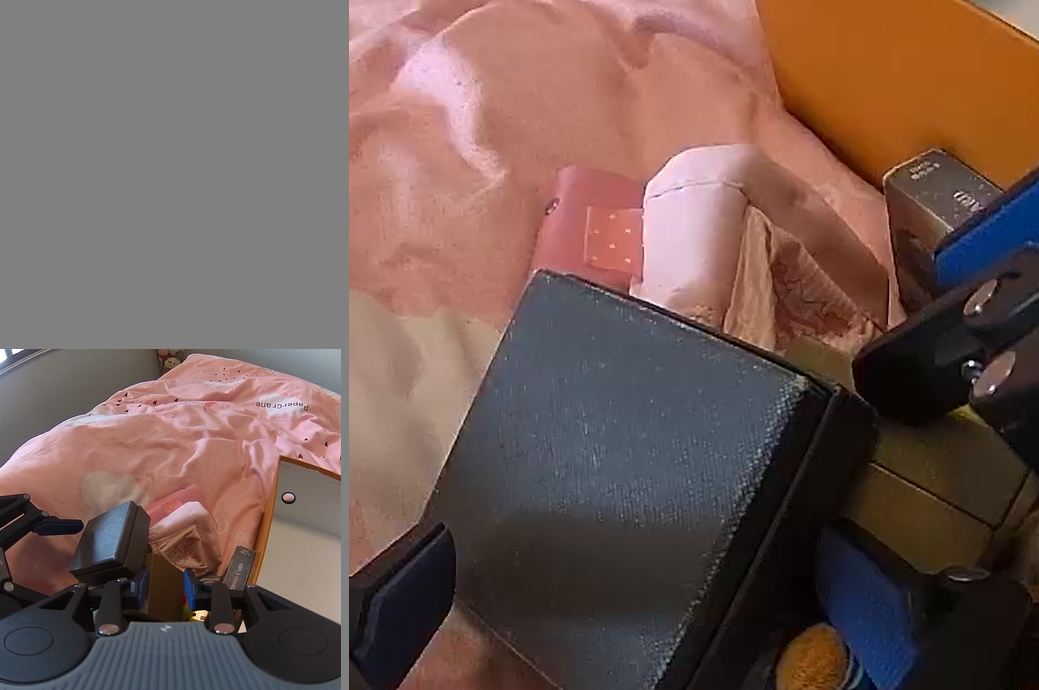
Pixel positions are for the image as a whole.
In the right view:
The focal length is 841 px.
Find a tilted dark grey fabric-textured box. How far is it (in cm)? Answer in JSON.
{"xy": [632, 485], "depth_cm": 14.5}
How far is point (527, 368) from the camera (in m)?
0.166
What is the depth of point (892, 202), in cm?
26.1
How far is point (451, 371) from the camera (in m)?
0.232
